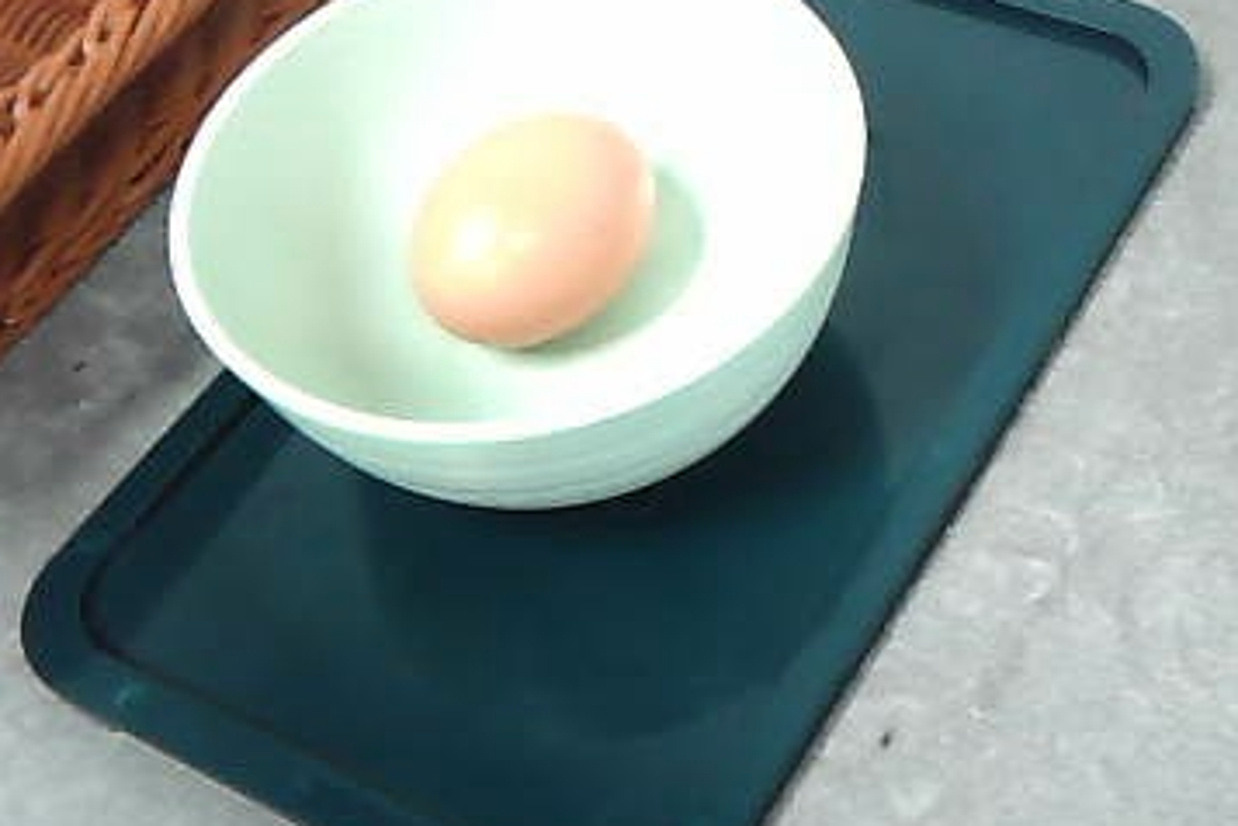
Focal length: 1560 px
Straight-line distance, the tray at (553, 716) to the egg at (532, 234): 9.7 centimeters.
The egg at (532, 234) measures 5.5 centimeters across.
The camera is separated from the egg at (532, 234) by 31.5 centimeters.
